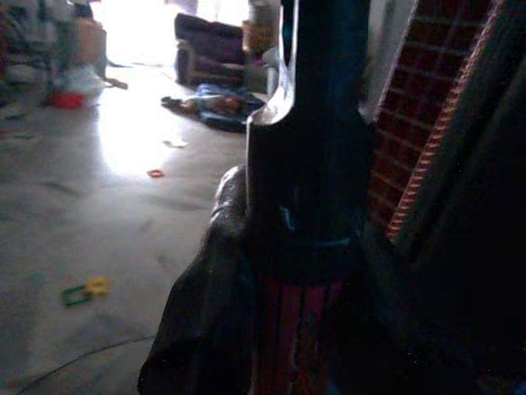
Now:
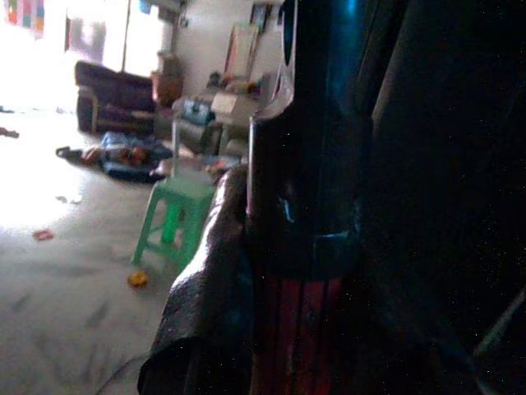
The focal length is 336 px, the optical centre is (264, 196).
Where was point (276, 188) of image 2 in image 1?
on the gripper
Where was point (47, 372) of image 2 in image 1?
[170, 286]
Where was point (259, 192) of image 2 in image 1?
on the gripper
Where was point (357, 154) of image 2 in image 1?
on the gripper
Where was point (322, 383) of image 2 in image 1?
on the gripper
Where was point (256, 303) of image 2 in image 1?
on the gripper
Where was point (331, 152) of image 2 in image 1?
on the gripper
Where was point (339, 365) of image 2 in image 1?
on the gripper
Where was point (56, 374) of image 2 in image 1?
hidden
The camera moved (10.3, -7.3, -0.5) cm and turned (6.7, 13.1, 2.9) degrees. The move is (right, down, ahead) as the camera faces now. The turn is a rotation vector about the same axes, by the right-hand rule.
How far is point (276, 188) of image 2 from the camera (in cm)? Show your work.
Same point in image 1: it moves with the camera, so can't triangulate
Depth by eye: about 6.1 cm
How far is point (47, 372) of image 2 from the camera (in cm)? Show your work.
Same point in image 1: (170, 286)
Lens distortion: small
Without the rotation = (170, 286) rotated by (-6.7, -13.1, -2.9) degrees = (80, 349)
Shift in x = 80 - 47 = 33 px
Pixels from centre = 80 - 264 = -184 px
Depth = (focal length * move right - pixels from centre * move ahead) / shift = (336 * 10.3 - (-184) * (-0.5)) / 33 = (3460.8 - 92) / 33 = 3368.8 / 33 = 102.1 cm
